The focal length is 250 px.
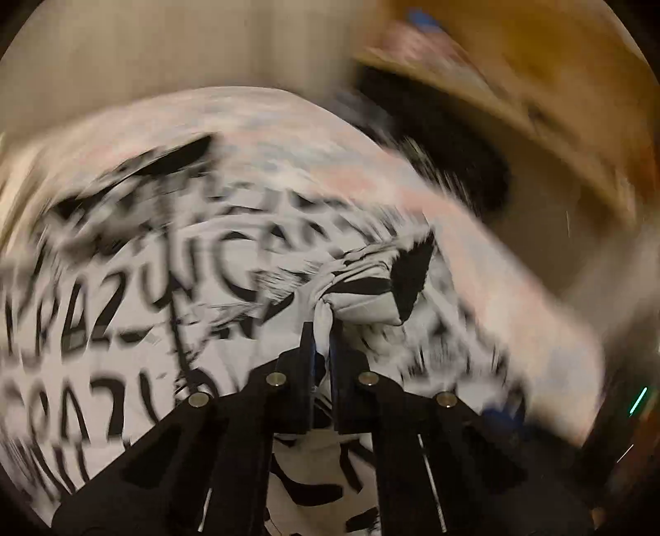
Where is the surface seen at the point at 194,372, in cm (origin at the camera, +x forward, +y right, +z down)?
(17.9, -11.2, 9.1)

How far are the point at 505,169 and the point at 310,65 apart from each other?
3.403 feet

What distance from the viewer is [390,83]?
948mm

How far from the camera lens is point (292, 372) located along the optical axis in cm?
8.8

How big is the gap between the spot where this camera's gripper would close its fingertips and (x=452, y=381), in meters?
0.175

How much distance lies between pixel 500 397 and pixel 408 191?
1.222 feet

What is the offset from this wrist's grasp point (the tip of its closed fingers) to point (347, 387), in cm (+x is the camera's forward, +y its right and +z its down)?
(-4.8, 0.7, 0.9)

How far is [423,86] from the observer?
0.846 metres

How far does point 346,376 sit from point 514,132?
112.8 centimetres

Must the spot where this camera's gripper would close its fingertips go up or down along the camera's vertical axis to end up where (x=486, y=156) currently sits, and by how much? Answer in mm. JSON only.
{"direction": "up", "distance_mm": 430}

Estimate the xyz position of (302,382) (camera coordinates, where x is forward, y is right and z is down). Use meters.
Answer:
(0.083, -0.009, 0.042)

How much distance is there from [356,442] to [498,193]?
1.052 meters

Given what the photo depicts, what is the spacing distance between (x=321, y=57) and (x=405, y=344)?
1371mm

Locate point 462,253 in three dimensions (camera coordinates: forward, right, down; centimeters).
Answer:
(36.2, 21.1, -1.6)

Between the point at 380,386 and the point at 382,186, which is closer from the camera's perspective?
the point at 380,386

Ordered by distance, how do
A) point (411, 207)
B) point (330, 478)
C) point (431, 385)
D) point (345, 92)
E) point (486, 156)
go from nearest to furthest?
point (330, 478) → point (431, 385) → point (411, 207) → point (486, 156) → point (345, 92)

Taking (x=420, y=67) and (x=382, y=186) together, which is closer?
(x=382, y=186)

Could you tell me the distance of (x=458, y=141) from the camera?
794 millimetres

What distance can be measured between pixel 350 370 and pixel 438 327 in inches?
8.05

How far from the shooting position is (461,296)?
30.0 cm

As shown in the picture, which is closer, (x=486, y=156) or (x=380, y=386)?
(x=380, y=386)

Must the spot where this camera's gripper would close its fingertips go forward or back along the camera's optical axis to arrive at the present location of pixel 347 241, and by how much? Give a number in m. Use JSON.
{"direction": "forward", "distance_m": 0.192}

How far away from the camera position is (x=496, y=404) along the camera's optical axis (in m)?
0.202

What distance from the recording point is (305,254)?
294 millimetres

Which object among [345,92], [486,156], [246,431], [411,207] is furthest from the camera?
[345,92]

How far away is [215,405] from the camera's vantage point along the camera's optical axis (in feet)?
0.224

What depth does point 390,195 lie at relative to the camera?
423 mm
